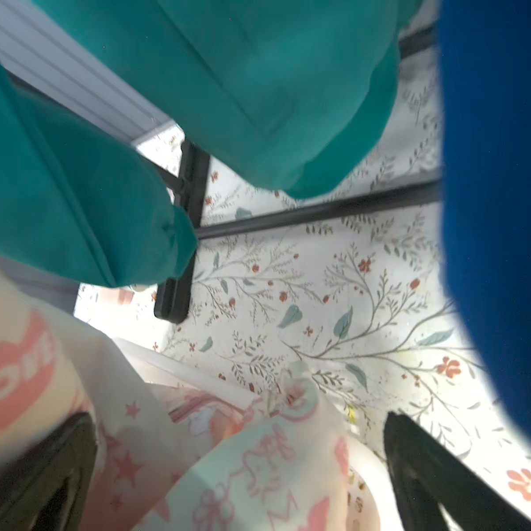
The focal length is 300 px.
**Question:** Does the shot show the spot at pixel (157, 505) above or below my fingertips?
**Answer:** In the shot, the spot at pixel (157, 505) is below the fingertips.

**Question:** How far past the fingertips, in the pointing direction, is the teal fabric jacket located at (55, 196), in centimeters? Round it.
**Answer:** The teal fabric jacket located at (55, 196) lies ahead of the gripper tips, along the gripper axis, by 6 centimeters.

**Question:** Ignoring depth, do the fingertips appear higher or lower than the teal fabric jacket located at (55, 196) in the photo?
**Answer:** In the photo, the fingertips appear lower than the teal fabric jacket located at (55, 196).

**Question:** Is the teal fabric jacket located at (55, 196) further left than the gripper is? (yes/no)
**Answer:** yes

